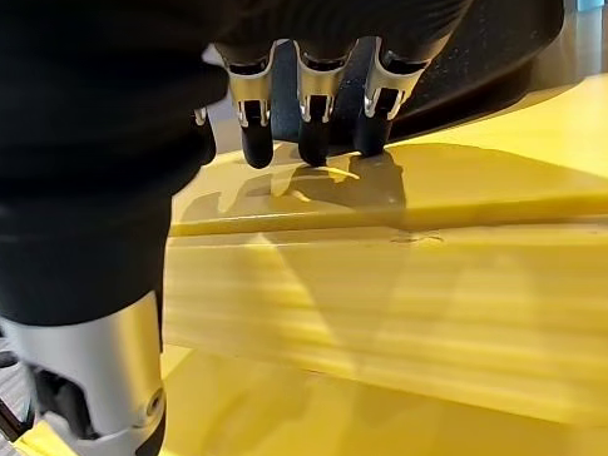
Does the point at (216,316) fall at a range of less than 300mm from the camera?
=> Yes.
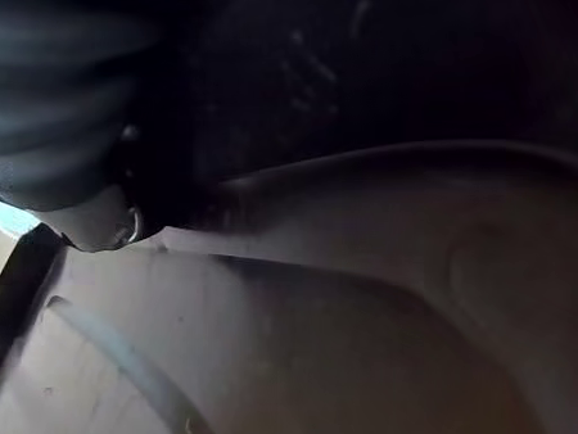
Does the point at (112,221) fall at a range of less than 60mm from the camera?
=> No.
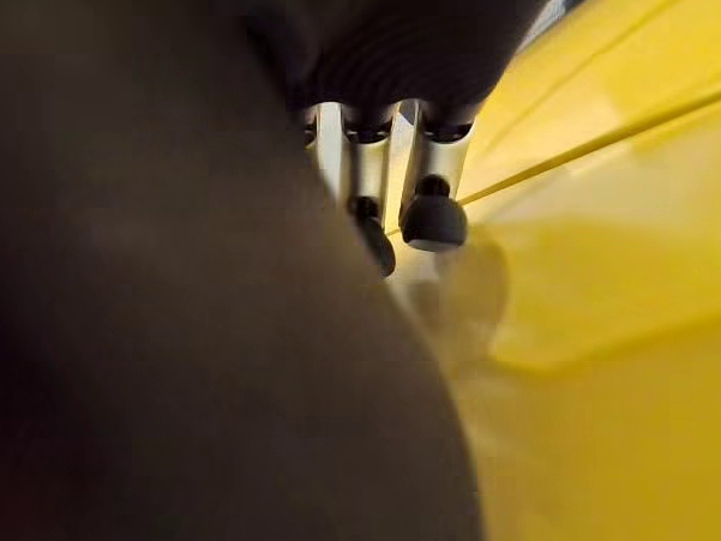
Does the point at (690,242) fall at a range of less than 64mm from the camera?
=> No.
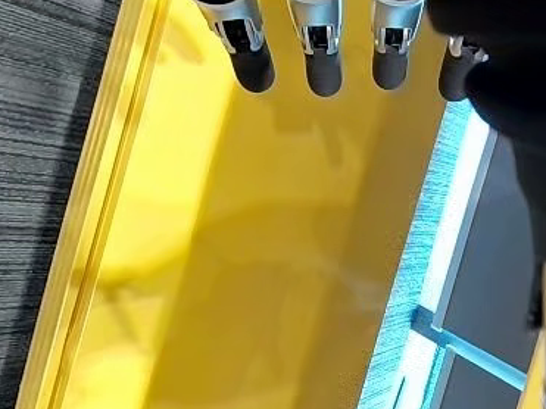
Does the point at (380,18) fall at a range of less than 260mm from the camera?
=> Yes.
